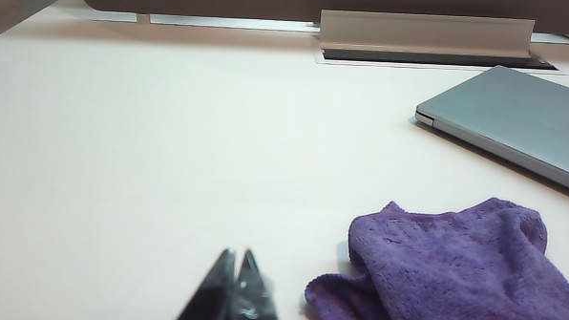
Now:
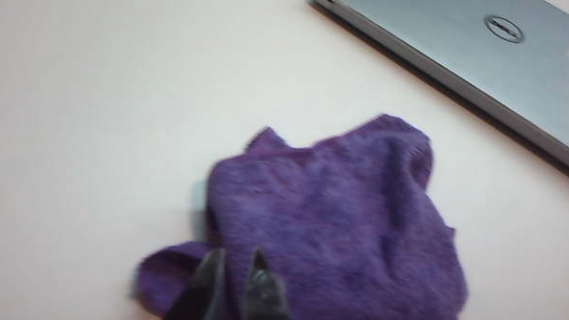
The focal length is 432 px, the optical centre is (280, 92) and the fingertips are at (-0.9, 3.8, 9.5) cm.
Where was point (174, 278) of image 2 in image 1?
[333, 300]
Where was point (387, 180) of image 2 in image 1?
[502, 242]
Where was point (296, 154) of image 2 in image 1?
[418, 218]
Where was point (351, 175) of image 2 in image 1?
[470, 239]
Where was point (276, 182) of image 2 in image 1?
[404, 236]
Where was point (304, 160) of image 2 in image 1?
[426, 226]
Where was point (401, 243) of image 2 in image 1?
[521, 281]
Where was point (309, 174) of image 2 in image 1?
[432, 237]
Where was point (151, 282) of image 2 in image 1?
[315, 302]
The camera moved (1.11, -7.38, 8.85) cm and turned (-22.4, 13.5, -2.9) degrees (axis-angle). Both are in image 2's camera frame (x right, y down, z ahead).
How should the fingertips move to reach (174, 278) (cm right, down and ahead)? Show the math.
Same point in image 1: (333, 300)
Lens distortion: small
Without the rotation = (333, 300) rotated by (22.4, -13.5, 2.9) degrees = (224, 116)
Shift in y = 116 − 278 = -162 px
Pixels from centre = 116 − 92 = 24 px
Depth = (focal length × move down − pixels from centre × move ahead) ÷ shift = (432 × (-7.38) − 24 × 8.85) ÷ (-162) = (-3188.16 − 212.4) ÷ (-162) = -3400.56 ÷ (-162) = 21.0 cm
Right of the camera = (x − centre x) × depth ÷ focal length = (174 − 280) × 21.0 ÷ 432 = -5.2 cm
Down from the camera = (y − centre y) × depth ÷ focal length = (278 − 92) × 21.0 ÷ 432 = 9.0 cm
Offset = (right, down, depth) − fingertips = (-5.2, 9.0, 21.0) − (-0.9, 3.8, 9.5) = (-4.3, 5.2, 11.5) cm
Between the fingers? no
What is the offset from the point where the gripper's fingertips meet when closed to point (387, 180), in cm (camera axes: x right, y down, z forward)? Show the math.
Same point in image 1: (502, 242)
Lens distortion: small
Without the rotation = (502, 242) rotated by (22.4, -13.5, 2.9) degrees = (374, 69)
Shift in y = 69 − 180 = -111 px
Pixels from centre = 69 − 92 = -23 px
Depth = (focal length × move down − pixels from centre × move ahead) ÷ shift = (432 × (-7.38) − (-23) × 8.85) ÷ (-111) = (-3188.16 − (-203.55)) ÷ (-111) = -2984.61 ÷ (-111) = 26.9 cm
Right of the camera = (x − centre x) × depth ÷ focal length = (387 − 280) × 26.9 ÷ 432 = 6.7 cm
Down from the camera = (y − centre y) × depth ÷ focal length = (180 − 92) × 26.9 ÷ 432 = 5.5 cm
Offset = (right, down, depth) − fingertips = (6.7, 5.5, 26.9) − (-0.9, 3.8, 9.5) = (7.6, 1.7, 17.4) cm
Between the fingers? no
